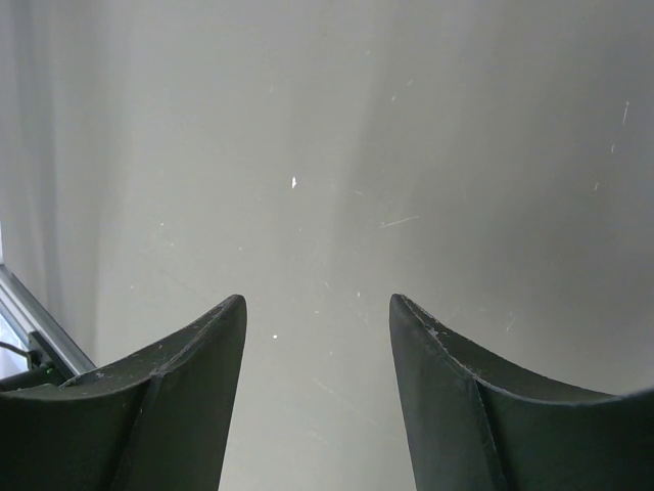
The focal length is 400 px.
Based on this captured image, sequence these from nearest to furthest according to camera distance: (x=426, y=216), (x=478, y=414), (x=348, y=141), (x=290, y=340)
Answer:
(x=478, y=414) → (x=426, y=216) → (x=348, y=141) → (x=290, y=340)

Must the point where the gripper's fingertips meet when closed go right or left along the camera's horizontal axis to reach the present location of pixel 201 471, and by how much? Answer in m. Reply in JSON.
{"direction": "left", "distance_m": 0.026}

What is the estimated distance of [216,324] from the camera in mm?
110

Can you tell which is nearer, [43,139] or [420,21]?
[420,21]

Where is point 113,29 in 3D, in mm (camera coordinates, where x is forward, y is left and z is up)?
(344, 185, 191)

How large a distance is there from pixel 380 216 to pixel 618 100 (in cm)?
11.0

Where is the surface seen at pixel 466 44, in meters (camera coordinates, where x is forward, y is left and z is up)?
(0.173, -0.061, 0.089)

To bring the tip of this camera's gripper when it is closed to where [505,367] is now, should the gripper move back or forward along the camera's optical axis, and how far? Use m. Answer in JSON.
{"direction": "back", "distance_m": 0.066}

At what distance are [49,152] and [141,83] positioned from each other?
22.5 cm

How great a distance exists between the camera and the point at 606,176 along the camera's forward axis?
150 mm

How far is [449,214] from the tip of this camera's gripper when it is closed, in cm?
8.2

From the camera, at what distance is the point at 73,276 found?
483 millimetres

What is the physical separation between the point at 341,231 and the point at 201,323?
130mm

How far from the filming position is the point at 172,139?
31.6 cm

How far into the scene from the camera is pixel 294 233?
0.252 metres

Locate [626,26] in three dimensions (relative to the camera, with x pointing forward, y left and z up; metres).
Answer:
(0.140, -0.106, 0.079)

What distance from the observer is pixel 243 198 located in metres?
0.275

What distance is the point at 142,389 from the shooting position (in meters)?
0.067

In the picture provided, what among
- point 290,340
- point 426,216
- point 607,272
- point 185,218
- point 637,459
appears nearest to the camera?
point 637,459

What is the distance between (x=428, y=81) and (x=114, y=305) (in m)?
0.387

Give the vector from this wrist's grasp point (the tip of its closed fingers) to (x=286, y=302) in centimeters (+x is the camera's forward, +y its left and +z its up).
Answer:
(11.6, 2.3, -1.5)

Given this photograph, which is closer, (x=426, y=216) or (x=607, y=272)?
(x=607, y=272)

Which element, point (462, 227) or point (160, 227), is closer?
point (462, 227)

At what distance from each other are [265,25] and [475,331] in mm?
212

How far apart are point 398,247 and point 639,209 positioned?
0.101 meters

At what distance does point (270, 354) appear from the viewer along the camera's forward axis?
11.13 inches

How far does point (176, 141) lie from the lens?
0.313 metres
